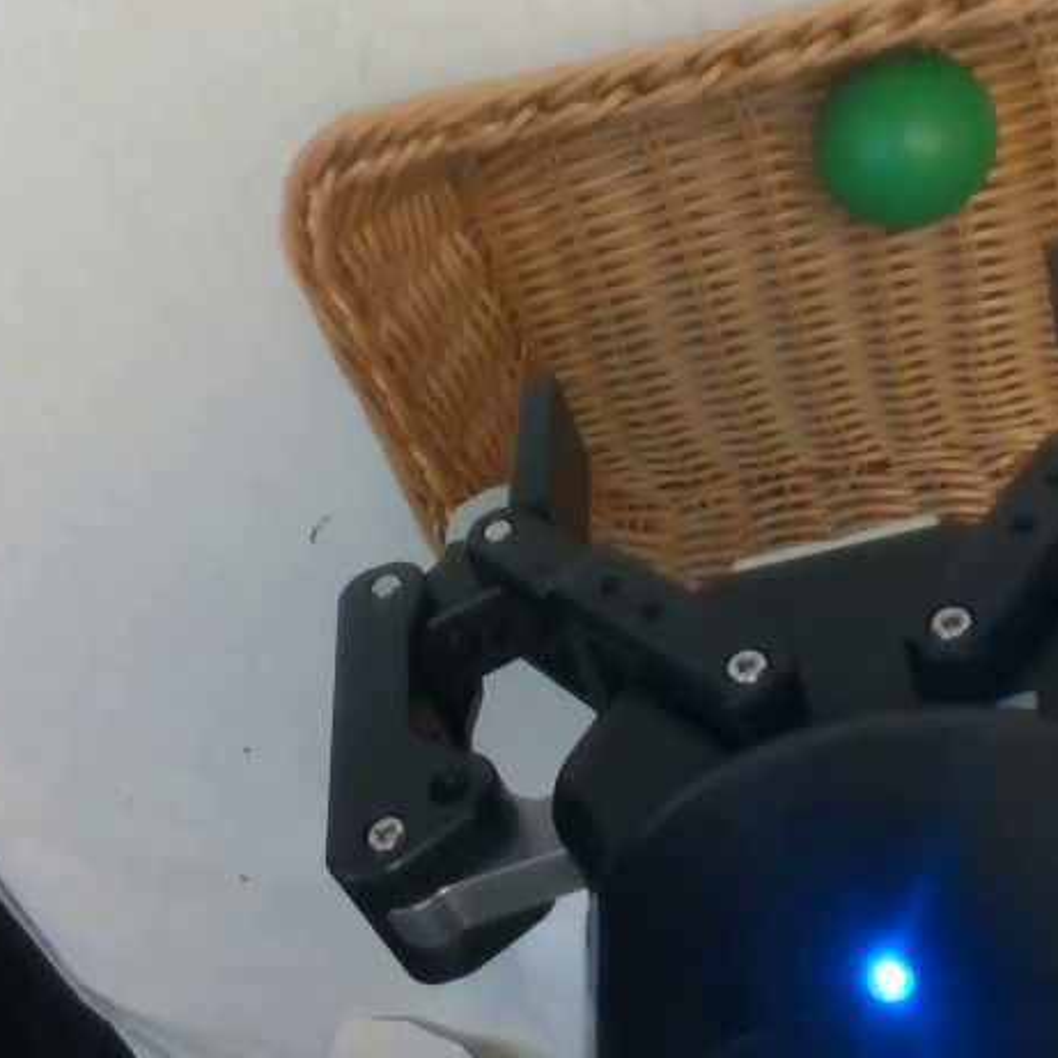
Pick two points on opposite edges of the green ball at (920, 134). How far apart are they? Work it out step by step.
Physical size: about 4.3 cm
Edges: (819, 168), (993, 110)
Size in the image = sqrt((993 - 819)^2 + (168 - 110)^2) = 183 px
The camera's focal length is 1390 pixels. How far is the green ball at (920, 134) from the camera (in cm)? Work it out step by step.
Depth = focal length * physical size / size in the image = 1390 * 4.3 / 183 = 32.7 cm
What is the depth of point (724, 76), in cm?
31.8
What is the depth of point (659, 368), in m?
0.425
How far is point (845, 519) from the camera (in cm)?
44.2
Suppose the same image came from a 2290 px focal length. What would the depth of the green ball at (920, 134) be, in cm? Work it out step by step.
Depth = focal length * physical size / size in the image = 2290 * 4.3 / 183 = 53.8 cm
